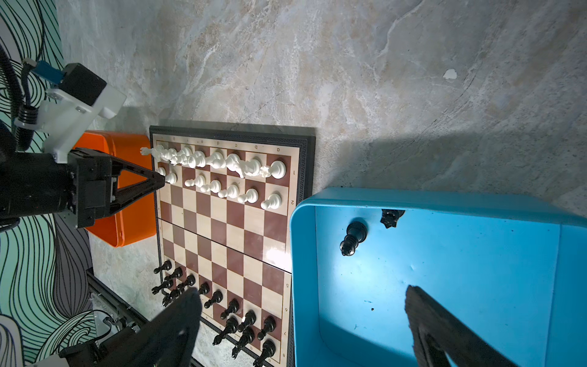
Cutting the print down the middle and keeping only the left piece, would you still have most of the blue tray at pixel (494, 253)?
No.

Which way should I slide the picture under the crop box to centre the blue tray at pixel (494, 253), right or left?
Left.

